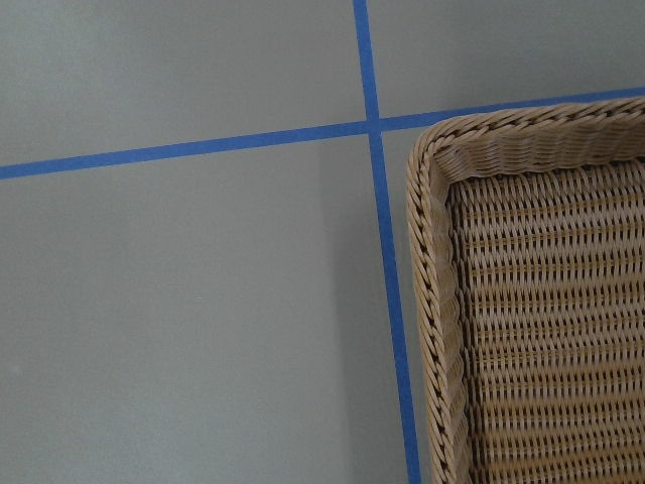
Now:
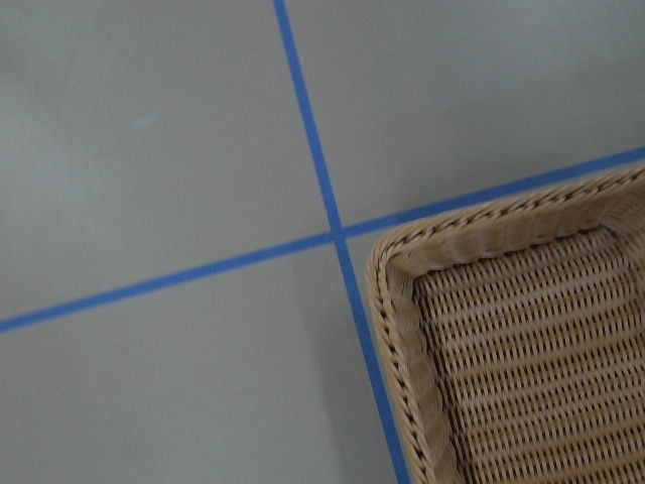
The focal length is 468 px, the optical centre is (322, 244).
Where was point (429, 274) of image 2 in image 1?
[468, 181]
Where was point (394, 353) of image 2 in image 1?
[425, 253]
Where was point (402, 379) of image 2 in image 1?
[429, 281]
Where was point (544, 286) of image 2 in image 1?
[589, 211]
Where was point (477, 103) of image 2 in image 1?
out of view
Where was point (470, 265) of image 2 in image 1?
[513, 177]
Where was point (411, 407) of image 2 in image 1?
[434, 311]
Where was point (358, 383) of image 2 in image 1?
[372, 285]
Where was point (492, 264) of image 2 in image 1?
[537, 180]
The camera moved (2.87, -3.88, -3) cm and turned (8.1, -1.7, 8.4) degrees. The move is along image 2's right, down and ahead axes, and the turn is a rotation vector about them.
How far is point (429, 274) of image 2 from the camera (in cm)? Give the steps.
Match in image 1: (468, 181)
Lens distortion: small
Corrected for the turn = (468, 181) rotated by (-8.1, 1.7, -8.4) degrees = (476, 225)
Disparity in y = 225 - 274 = -49 px
Pixels from centre = 225 - 244 = -19 px
Depth = (focal length × move down - pixels from centre × move ahead) / disparity = (468 × (-3.88) - (-19) × (-3)) / (-49) = (-1815.84 - 57) / (-49) = -1872.84 / (-49) = 38.2 cm
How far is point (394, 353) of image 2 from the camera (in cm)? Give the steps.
Match in image 1: (425, 253)
Lens distortion: small
Corrected for the turn = (425, 253) rotated by (-8.1, 1.7, -8.4) degrees = (446, 303)
Disparity in x = 446 - 394 = 52 px
Pixels from centre = 446 - 322 = 124 px
Depth = (focal length × move right - pixels from centre × move ahead) / disparity = (468 × 2.87 - 124 × (-3)) / 52 = (1343.16 - (-372)) / 52 = 1715.16 / 52 = 33.0 cm
